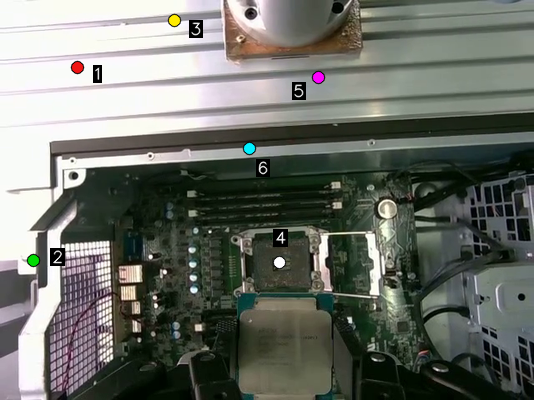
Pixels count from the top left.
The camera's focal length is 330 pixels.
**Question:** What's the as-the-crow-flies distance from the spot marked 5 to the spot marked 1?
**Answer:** approx. 284 millimeters

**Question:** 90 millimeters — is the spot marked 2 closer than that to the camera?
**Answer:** nope

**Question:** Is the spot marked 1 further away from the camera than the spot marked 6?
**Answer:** yep

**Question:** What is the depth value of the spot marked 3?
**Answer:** approx. 390 millimeters

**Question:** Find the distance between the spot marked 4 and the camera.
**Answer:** approx. 345 millimeters

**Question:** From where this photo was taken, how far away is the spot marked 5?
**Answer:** approx. 381 millimeters

